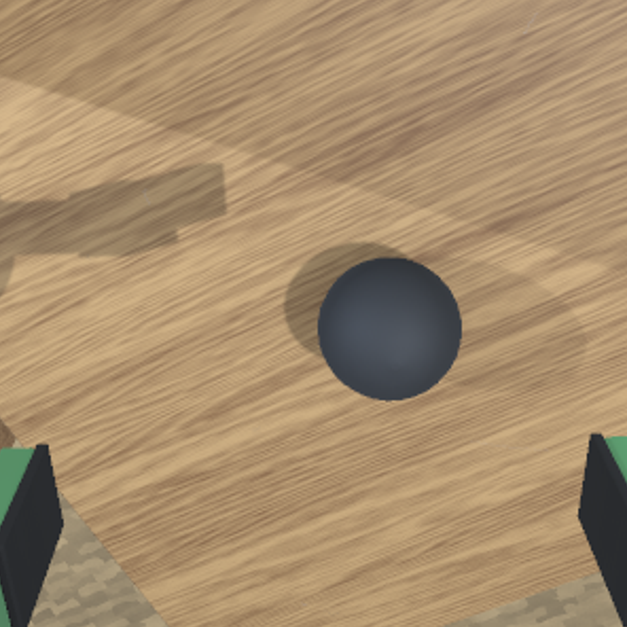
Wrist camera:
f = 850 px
Tell me by how much the point at x=473, y=426 is farther from the camera than the ball located at x=390, y=329. Tell me briefly.
Looks like 3.4 inches.
How far does the camera sit from the point at x=570, y=471? Tell me briefly.
Roughly 16.1 inches from the viewpoint.
Estimate the distance between the camera and the point at x=592, y=208. Tell me briefly.
13.6 inches, roughly.
what is distance of the point at x=227, y=155 to the camera
Tell me briefly.
About 13.2 inches from the camera.
How much distance separates the camera from the point at x=94, y=11? Tell me briefly.
Roughly 12.1 inches from the viewpoint.
